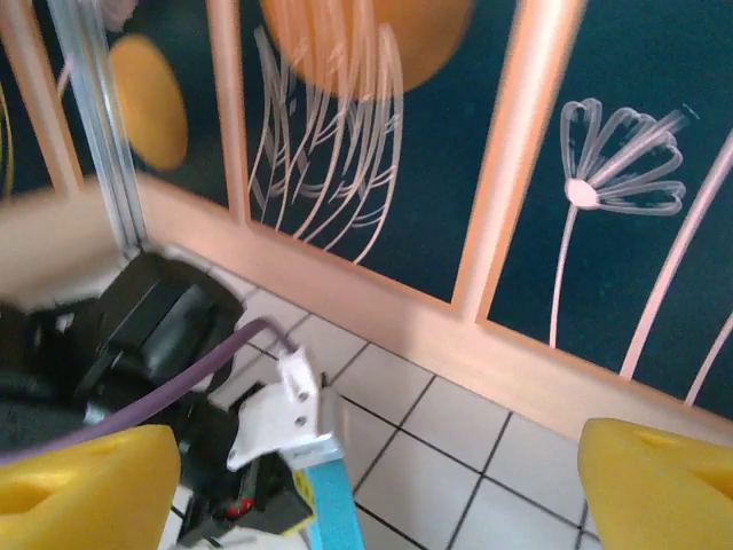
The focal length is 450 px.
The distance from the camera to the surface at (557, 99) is 14.2 inches.
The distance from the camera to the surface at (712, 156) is 12.7 inches.
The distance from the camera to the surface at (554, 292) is 17.3 inches.
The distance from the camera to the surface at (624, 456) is 3.0 inches.
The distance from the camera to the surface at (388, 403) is 21.1 inches.
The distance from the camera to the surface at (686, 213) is 13.7 inches.
